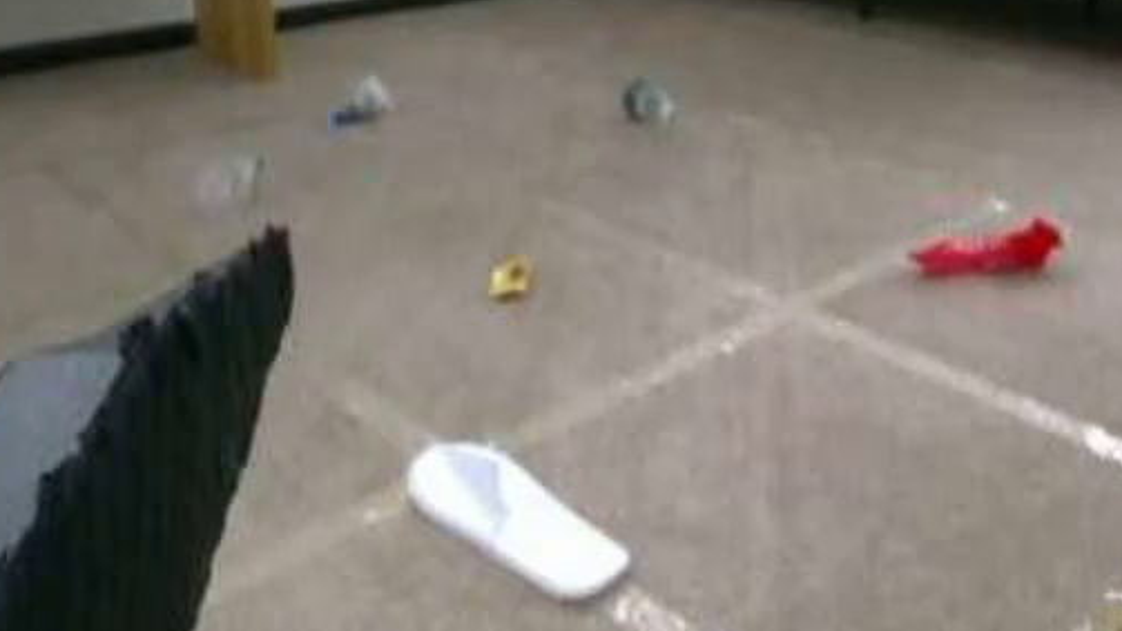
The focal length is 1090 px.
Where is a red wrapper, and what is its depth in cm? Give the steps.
Position in the image: (989, 248)
Edge pixels: (910, 255), (1064, 244)
Apparent size = √((1064 − 910)² + (255 − 244)²) = 154 px
True size ≈ 23.2 cm
Distance = focal length × true size / apparent size = 1090 × 23.2 / 154 = 164.2 cm
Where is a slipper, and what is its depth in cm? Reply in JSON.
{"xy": [514, 516], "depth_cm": 104.9}
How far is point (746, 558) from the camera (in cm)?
101.2
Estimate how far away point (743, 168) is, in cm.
201.3
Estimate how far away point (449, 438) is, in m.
1.185
